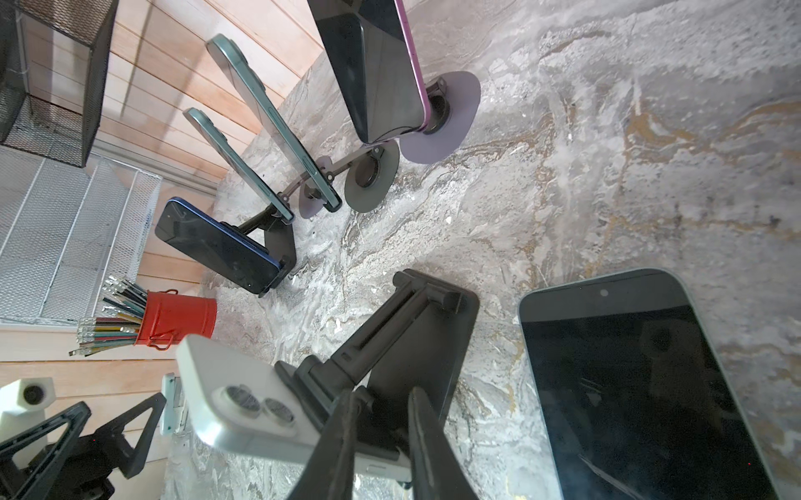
range to the dark phone at (187, 230) from gripper tips	13.4 inches
end effector tip to the black phone stand at (407, 346) distance	4.9 inches
